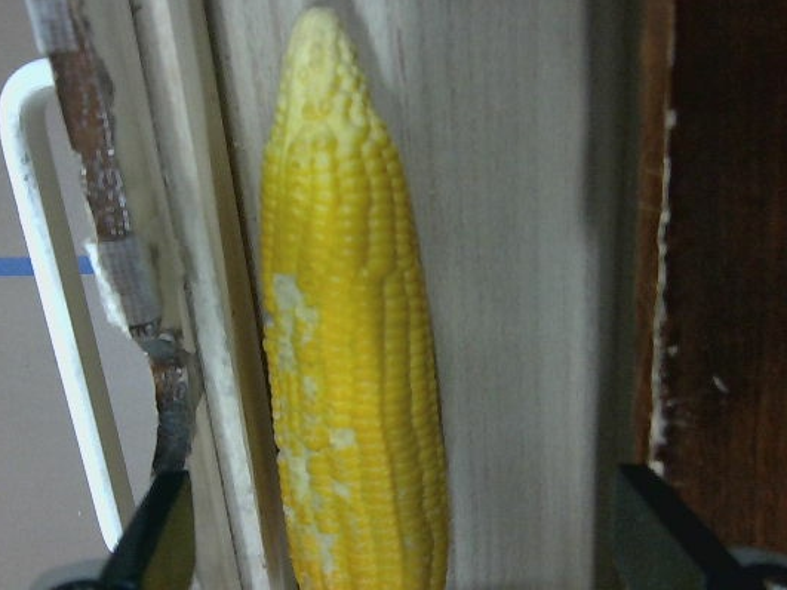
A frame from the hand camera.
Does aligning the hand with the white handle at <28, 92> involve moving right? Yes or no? No
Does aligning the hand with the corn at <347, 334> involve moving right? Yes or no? No
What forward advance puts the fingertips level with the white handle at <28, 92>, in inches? 1.0 inches in the pointing direction.
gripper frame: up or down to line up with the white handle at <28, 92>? The gripper should go up.
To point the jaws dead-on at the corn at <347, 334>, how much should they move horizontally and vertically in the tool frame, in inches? It's 0.5 inches left and 1.2 inches up in the gripper's frame.
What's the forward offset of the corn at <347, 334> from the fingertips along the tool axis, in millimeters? Looks like 18 millimeters.
